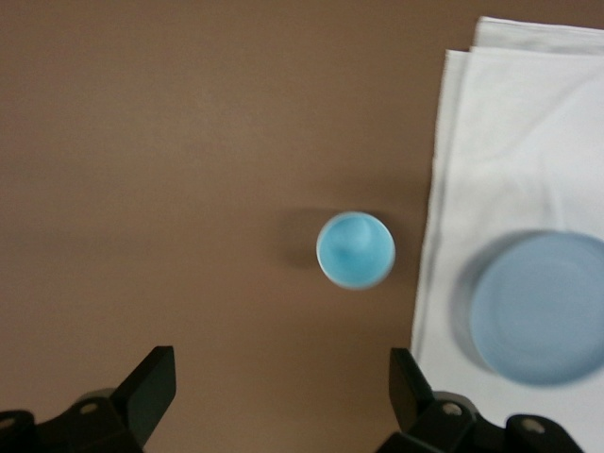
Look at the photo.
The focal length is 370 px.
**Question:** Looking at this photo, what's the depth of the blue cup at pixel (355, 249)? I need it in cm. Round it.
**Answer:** The camera is 42 cm from the blue cup at pixel (355, 249).

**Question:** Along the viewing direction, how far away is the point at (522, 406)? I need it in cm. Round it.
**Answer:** Around 48 cm.

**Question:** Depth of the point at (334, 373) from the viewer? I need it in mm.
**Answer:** Estimated at 480 mm.

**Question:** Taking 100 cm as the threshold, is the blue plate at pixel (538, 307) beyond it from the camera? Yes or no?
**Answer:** no

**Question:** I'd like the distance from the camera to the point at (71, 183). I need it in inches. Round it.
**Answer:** The point at (71, 183) sits about 17 in away.

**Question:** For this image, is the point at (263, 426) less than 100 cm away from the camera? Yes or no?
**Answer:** yes

